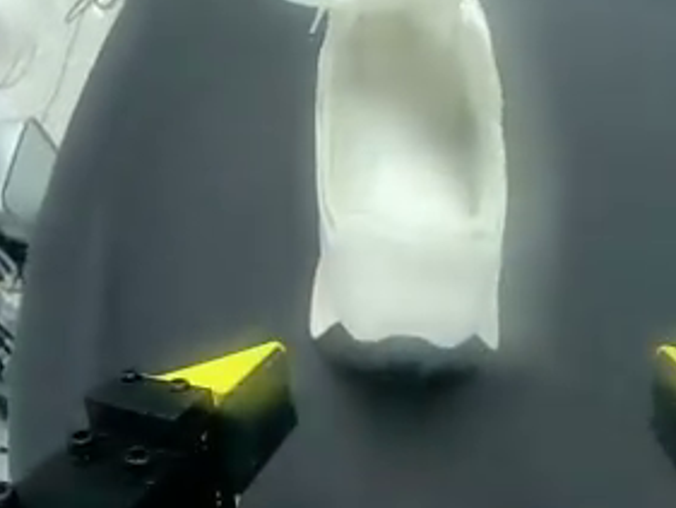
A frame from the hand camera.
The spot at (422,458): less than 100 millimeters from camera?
Nope

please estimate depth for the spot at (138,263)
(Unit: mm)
284 millimeters

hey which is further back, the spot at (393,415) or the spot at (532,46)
The spot at (532,46)

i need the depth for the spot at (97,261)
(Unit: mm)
287 millimeters

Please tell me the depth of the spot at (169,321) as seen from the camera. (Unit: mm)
269 millimeters

